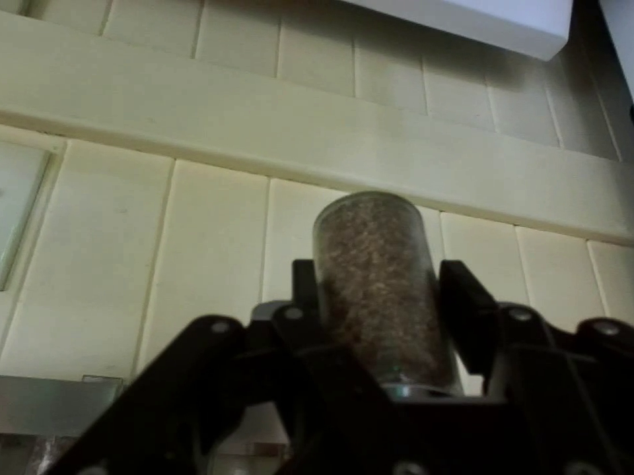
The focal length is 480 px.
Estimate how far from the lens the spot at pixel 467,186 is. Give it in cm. 47.6 cm.
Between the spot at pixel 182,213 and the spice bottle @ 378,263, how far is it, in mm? 259 mm.
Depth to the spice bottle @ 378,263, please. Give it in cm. 15.6 cm.
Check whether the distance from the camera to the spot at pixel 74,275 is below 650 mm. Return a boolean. True
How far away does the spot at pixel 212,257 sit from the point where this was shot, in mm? 372 mm.
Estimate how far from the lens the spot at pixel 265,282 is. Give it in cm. 37.8 cm.
